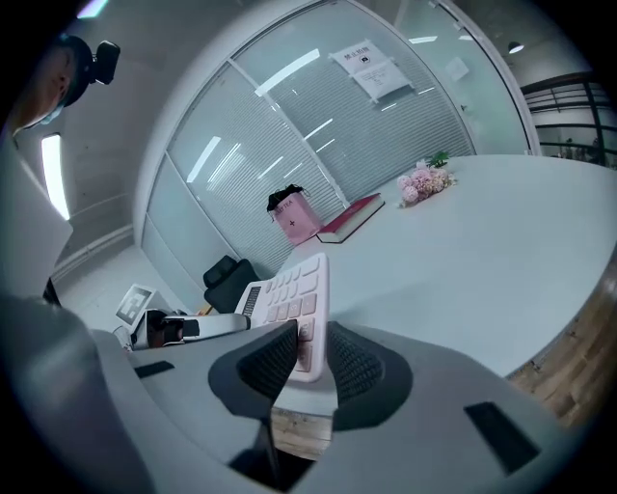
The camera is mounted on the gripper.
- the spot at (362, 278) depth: 277 millimeters
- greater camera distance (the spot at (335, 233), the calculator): the spot at (335, 233)
